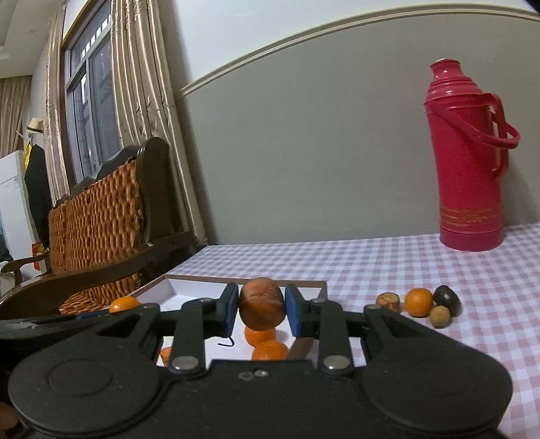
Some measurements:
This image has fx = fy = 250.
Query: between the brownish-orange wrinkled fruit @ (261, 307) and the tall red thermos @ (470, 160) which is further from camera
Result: The tall red thermos is the more distant one.
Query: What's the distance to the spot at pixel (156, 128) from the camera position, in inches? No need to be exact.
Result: I'd say 31 in.
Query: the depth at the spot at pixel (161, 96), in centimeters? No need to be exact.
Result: 76 cm.
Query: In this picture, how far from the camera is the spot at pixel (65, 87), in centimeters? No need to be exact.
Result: Approximately 146 cm.
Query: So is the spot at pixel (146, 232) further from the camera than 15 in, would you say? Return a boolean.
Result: true
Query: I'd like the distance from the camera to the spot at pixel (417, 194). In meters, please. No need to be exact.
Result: Estimated at 0.53 m.
